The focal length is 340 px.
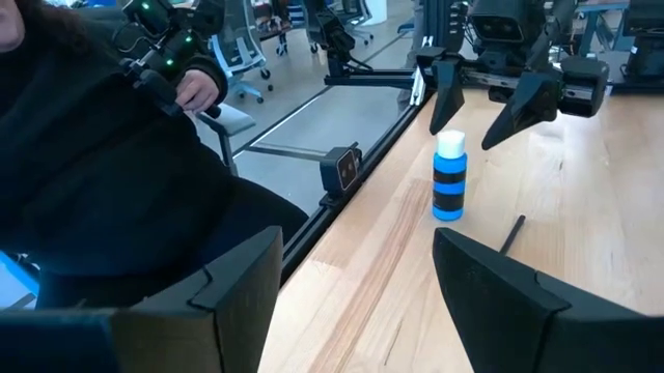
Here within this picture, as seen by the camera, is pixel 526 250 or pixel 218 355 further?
pixel 526 250

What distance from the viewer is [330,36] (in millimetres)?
805

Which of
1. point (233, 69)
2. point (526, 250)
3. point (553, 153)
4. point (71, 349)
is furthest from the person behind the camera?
point (233, 69)

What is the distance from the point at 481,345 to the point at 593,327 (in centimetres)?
3.4

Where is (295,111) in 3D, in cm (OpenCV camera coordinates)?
(-32.8, -69.1, 318.9)

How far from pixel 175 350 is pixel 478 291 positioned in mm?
66

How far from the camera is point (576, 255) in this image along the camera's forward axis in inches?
12.34

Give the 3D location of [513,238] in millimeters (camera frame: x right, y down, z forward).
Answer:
(185, 55, 338)

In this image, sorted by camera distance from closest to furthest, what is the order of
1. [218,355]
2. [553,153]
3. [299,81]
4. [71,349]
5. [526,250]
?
[71,349]
[218,355]
[526,250]
[553,153]
[299,81]

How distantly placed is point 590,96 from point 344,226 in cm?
26.9

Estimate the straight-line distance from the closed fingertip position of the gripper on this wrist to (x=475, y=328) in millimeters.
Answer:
41

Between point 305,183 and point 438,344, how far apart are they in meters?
1.82

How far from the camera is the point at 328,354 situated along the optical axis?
26.8 centimetres

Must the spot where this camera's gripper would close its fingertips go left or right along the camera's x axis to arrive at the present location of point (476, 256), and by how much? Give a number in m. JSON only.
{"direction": "right", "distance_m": 0.025}

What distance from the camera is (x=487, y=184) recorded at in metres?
0.42

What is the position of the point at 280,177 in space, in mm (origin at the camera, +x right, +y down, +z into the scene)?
(-316, -43, 2165)

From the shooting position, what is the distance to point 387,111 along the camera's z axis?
2.85 meters

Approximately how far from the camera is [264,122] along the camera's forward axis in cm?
306.2

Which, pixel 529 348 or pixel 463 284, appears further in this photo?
pixel 463 284

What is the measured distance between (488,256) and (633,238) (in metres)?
0.35

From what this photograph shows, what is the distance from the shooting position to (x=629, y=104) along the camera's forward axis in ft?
1.80

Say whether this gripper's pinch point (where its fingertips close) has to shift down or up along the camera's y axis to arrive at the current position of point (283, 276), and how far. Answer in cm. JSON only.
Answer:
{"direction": "down", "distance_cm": 7.5}

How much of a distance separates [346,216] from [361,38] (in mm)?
4651

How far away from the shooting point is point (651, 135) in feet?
1.52

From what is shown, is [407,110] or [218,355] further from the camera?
[407,110]

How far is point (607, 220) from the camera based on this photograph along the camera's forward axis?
0.34 m

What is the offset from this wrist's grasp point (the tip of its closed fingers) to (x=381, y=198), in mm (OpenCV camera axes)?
(56, -1, 326)
